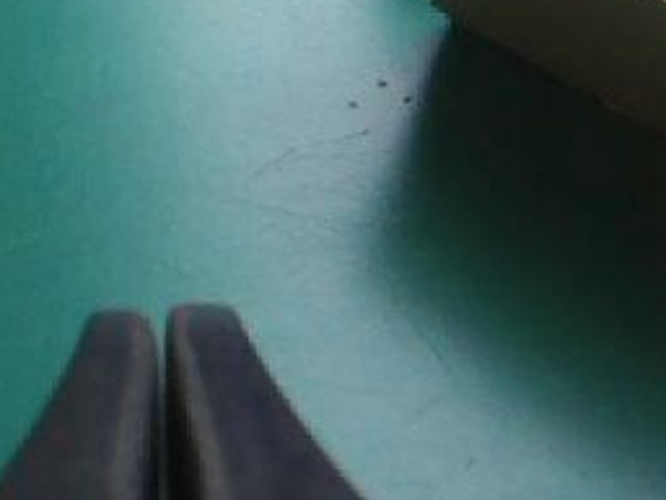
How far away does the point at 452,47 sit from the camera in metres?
0.425

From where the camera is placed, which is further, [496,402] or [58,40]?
[58,40]

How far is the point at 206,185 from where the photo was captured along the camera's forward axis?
384 mm

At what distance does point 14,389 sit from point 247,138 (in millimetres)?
110

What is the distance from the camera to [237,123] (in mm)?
401

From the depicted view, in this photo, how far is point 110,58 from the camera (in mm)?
422

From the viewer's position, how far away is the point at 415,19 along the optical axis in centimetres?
43.4

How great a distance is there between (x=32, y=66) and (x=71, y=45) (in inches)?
0.63

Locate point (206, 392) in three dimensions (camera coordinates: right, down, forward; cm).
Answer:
(-1.0, 1.1, 10.0)

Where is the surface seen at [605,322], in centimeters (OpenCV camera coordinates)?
(6.9, 1.8, 35.3)

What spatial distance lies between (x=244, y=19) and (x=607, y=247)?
5.69 inches

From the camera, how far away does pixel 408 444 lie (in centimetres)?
32.7

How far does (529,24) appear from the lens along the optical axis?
1.296ft

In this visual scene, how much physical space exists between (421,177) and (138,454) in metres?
0.299

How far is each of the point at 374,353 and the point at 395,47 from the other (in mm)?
124

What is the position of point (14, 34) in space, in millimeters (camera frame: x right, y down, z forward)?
(-110, -74, 430)

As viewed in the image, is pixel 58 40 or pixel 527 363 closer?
pixel 527 363

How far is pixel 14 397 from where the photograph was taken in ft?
1.093

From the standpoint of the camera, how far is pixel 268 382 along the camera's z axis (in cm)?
10.4

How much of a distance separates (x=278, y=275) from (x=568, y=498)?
93 millimetres
